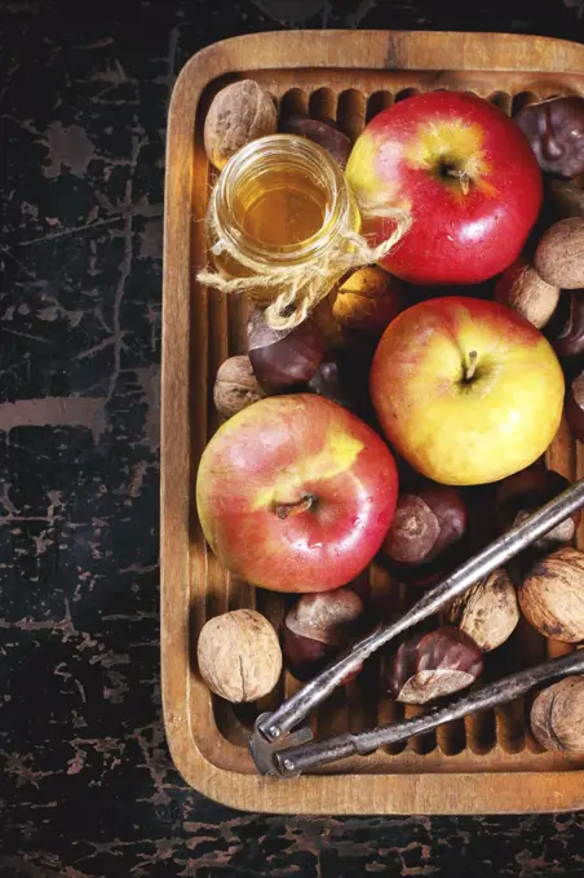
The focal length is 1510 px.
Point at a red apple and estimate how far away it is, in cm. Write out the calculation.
Position in the image: (295, 495)
Opposite edges: (197, 482), (393, 505)
Span in the image = sqrt((393 - 197)^2 + (505 - 482)^2) = 197 px
Actual span ≈ 7.3 cm
Distance from the camera = focal length * actual span / span in the image = 1510 * 7.3 / 197 = 56.0 cm
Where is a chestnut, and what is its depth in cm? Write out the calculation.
Position in the image: (433, 665)
Opposite edges: (386, 686), (478, 647)
Span in the image = sqrt((478 - 386)^2 + (686 - 647)^2) = 100 px
Actual span ≈ 3.8 cm
Distance from the camera = focal length * actual span / span in the image = 1510 * 3.8 / 100 = 57.4 cm
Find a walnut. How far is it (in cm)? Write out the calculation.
Position in the image: (239, 656)
Opposite edges: (230, 612), (248, 700)
Span in the image = sqrt((248 - 230)^2 + (700 - 612)^2) = 90 px
Actual span ≈ 3.4 cm
Distance from the camera = focal length * actual span / span in the image = 1510 * 3.4 / 90 = 57.0 cm
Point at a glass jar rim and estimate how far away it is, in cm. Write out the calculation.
Position in the image: (292, 155)
Opposite edges: (217, 227), (341, 171)
Span in the image = sqrt((341 - 217)^2 + (227 - 171)^2) = 136 px
Actual span ≈ 5.0 cm
Distance from the camera = focal length * actual span / span in the image = 1510 * 5.0 / 136 = 55.5 cm
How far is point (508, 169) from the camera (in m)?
0.564
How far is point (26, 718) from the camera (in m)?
0.666
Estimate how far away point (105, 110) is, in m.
0.681
